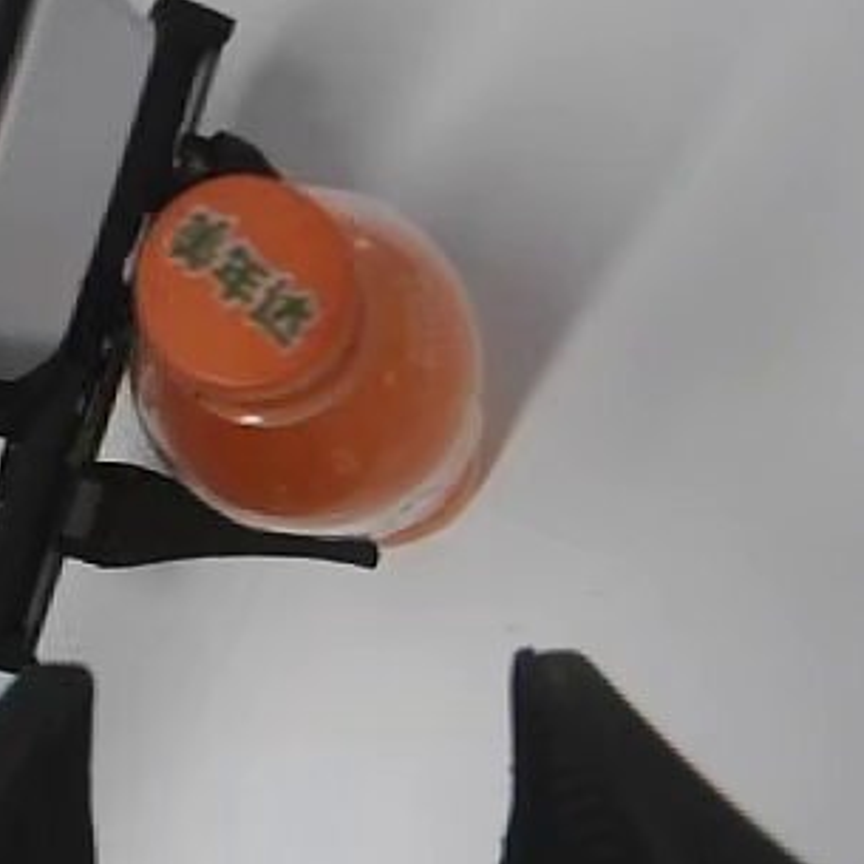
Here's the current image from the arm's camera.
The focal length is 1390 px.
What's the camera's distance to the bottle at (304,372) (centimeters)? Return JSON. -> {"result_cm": 18}
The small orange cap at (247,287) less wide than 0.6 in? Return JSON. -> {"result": false}
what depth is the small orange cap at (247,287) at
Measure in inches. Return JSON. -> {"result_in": 7}
